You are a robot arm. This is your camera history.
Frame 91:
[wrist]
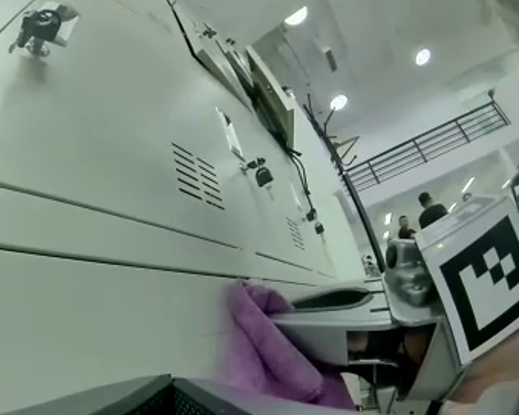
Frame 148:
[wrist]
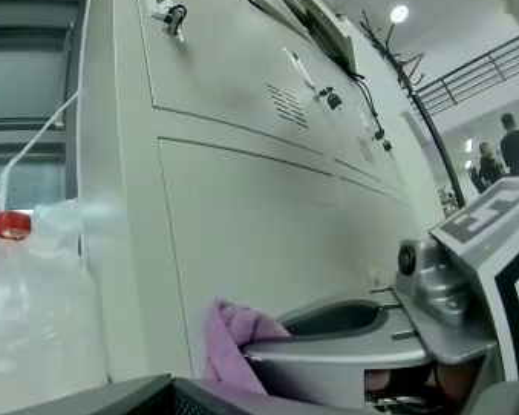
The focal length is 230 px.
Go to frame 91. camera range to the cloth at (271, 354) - 150 millimetres
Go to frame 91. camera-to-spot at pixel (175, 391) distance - 75 millimetres
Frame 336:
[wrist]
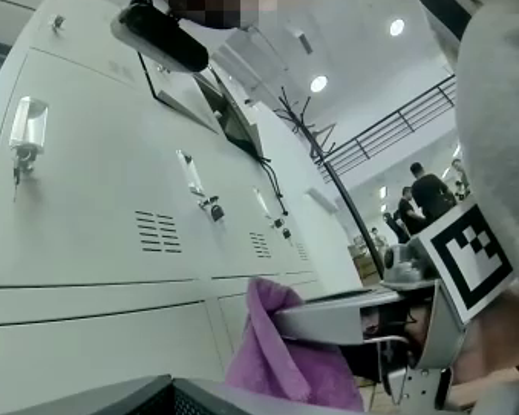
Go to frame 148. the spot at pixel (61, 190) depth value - 662 millimetres
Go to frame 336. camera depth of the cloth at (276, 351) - 153 millimetres
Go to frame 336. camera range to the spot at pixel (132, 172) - 307 millimetres
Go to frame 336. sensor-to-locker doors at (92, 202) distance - 221 millimetres
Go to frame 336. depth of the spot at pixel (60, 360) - 110 millimetres
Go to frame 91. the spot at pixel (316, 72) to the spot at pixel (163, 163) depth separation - 4957 millimetres
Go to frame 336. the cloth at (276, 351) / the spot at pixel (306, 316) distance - 36 millimetres
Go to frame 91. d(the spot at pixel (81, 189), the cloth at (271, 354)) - 169 millimetres
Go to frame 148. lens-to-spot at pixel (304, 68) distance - 488 millimetres
